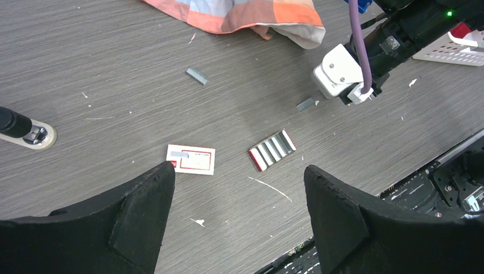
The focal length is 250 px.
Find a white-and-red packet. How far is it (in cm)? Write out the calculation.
Position in the image: (191, 158)
Edge pixels: (166, 157), (214, 162)
Apparent span = √((214 − 166)² + (162 − 157)²) = 48 px
True span ≈ 6.8 cm
Distance from the camera = focal length × true span / apparent span = 250 × 6.8 / 48 = 35.4 cm
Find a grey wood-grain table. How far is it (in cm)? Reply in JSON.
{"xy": [114, 68], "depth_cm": 36.9}
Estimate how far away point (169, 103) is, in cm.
37.7
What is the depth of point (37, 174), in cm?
31.7
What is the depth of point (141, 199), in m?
0.099
